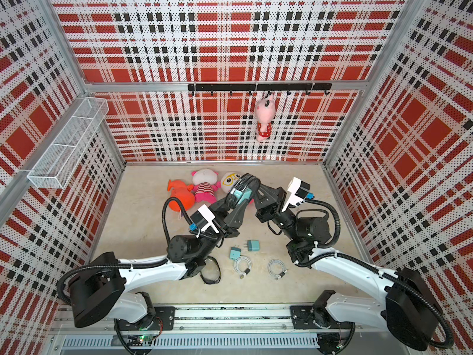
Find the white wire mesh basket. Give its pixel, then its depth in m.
(76, 133), 0.814 m
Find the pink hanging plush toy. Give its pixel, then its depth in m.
(265, 107), 0.913 m
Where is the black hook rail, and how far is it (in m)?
(225, 87), 0.903 m
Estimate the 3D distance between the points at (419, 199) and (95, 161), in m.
1.289
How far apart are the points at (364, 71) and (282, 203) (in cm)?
73.8
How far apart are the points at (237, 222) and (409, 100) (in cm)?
74.8
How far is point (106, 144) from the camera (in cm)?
111.6
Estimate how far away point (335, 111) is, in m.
1.033
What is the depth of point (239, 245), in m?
0.914
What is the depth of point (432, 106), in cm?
66.9
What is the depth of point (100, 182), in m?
1.068
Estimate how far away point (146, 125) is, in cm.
109.3
